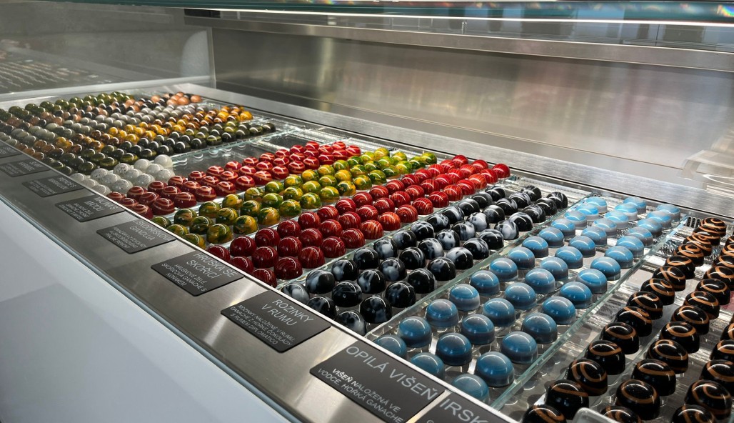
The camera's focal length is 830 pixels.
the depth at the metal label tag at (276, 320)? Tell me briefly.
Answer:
Its depth is about 56.3 centimeters.
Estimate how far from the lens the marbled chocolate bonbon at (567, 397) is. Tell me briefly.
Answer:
Its depth is about 52.6 centimeters.
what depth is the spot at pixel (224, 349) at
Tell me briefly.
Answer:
53.8 centimeters.
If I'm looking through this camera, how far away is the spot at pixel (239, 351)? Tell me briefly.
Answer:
Roughly 53.6 centimeters from the viewpoint.
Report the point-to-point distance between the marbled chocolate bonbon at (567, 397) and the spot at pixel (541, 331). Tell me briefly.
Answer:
My estimate is 9.8 centimeters.
